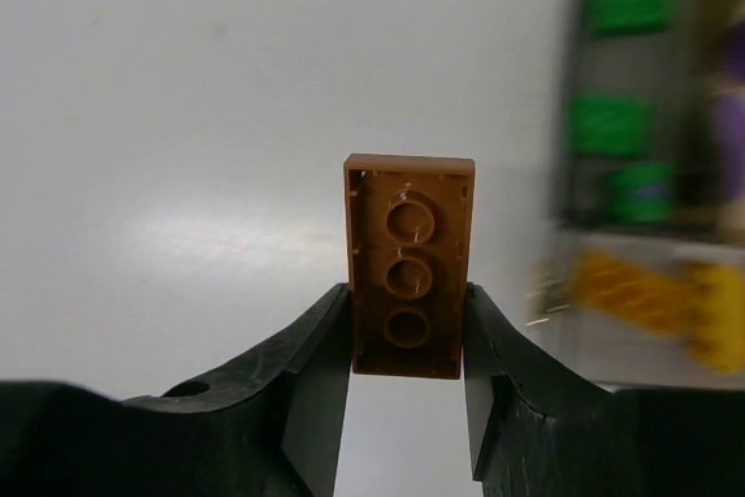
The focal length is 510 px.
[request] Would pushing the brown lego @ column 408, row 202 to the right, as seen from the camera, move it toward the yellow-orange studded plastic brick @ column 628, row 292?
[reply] yes
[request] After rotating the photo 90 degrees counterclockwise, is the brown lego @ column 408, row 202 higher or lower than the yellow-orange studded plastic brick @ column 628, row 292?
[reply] lower
